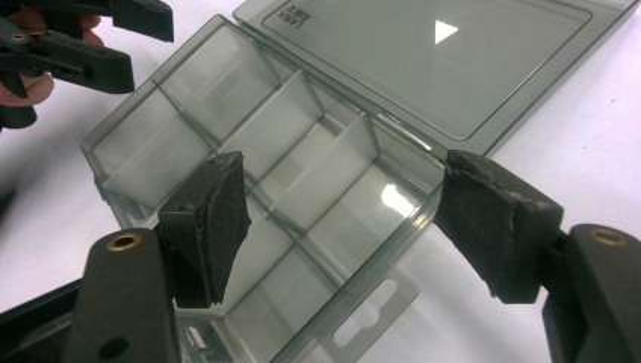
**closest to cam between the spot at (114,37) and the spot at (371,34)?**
the spot at (371,34)

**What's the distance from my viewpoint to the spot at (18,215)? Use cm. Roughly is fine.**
approximately 28 centimetres

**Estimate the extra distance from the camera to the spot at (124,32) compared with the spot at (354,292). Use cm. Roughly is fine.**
approximately 22 centimetres

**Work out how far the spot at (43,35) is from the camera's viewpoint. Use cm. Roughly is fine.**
approximately 16 centimetres

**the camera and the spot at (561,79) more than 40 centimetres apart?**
nope

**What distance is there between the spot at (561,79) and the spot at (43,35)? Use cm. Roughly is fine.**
approximately 26 centimetres

